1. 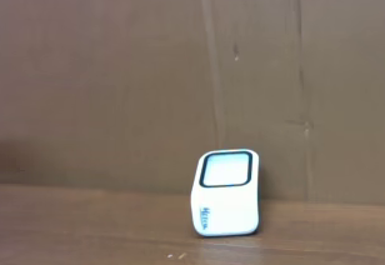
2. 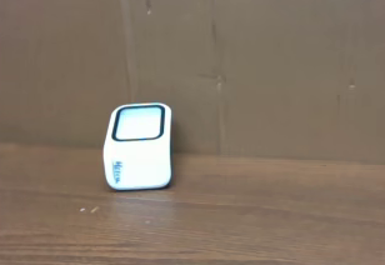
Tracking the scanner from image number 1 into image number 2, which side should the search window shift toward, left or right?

Left

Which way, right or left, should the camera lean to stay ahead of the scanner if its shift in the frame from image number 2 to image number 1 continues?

Right

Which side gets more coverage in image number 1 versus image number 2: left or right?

Left

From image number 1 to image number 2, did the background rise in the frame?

Yes

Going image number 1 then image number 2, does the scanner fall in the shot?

No

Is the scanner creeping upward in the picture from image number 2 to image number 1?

No

